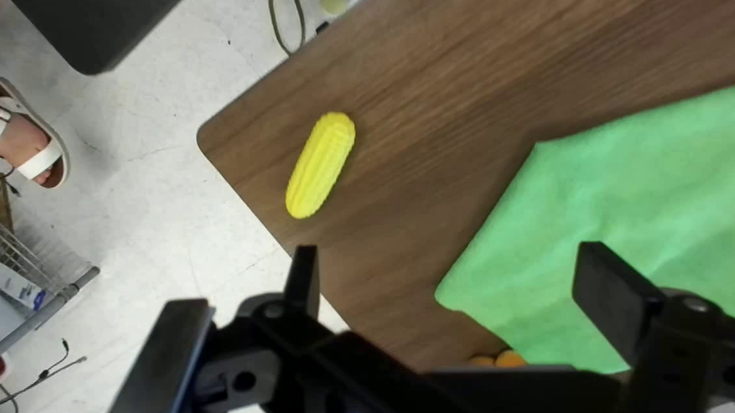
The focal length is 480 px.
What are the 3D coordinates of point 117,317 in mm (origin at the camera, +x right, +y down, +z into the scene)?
(-752, 335, 1435)

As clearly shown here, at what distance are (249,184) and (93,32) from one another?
15.2 cm

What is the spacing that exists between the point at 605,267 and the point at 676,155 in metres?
0.244

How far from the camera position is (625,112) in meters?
0.327

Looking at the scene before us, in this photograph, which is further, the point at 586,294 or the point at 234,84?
the point at 234,84

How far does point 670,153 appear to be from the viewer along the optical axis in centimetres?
33.1

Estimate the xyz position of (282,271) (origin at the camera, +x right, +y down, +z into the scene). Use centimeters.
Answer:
(-22.6, 17.4, 127.0)

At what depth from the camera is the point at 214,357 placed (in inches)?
4.18

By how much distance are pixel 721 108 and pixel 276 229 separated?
0.339 metres

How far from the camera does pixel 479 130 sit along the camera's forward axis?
34.7 centimetres

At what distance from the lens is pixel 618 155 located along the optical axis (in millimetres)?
337

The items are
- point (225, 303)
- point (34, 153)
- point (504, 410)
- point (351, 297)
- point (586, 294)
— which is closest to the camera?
point (504, 410)

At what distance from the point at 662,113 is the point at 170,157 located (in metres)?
1.103

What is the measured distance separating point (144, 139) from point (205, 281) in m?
0.416

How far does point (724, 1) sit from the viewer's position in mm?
292

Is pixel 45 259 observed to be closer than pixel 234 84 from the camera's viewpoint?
No

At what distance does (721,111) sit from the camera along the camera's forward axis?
0.316 meters

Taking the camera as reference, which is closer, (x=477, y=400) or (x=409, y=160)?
(x=477, y=400)

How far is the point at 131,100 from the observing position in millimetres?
1135

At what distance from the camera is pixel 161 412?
8.2cm

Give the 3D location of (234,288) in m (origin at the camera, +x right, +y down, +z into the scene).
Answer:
(-0.369, 0.229, 1.325)

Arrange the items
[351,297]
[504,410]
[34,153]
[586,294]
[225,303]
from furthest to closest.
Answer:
[225,303]
[34,153]
[351,297]
[586,294]
[504,410]

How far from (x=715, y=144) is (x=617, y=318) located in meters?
0.262
